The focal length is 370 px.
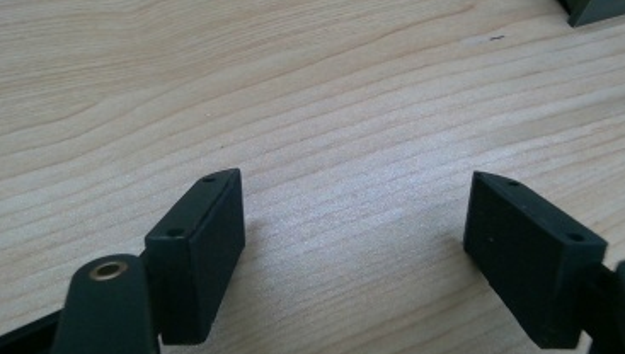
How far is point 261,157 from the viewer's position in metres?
0.124

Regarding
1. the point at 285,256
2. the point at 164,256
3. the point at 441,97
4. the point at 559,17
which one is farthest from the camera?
the point at 559,17

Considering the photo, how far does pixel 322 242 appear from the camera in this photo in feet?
0.359

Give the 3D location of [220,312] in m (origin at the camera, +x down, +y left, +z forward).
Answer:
(0.037, 0.025, 0.101)

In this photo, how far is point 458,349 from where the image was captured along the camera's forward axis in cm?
9.5

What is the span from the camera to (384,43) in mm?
148

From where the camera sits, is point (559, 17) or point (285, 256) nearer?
point (285, 256)

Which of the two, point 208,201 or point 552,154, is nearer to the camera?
point 208,201

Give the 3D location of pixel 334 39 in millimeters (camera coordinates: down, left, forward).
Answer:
(-55, -9, 149)

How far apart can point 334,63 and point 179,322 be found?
0.355ft

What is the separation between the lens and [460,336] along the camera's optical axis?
96 millimetres

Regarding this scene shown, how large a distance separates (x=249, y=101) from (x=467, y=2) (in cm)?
10.6

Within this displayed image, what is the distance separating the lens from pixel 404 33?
0.151m

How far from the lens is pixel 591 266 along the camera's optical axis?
62mm

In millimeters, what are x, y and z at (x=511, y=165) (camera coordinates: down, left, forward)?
(-4, -66, 120)

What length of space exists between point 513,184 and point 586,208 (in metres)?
0.049

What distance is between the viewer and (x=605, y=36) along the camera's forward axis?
0.487 ft

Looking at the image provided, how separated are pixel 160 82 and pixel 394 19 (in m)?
0.098

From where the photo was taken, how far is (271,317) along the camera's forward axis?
0.327 feet

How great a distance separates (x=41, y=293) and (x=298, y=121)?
0.091 metres

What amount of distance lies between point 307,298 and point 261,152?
50mm

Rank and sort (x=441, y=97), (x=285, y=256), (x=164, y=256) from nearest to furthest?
(x=164, y=256) < (x=285, y=256) < (x=441, y=97)

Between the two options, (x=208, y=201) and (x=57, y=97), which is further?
(x=57, y=97)
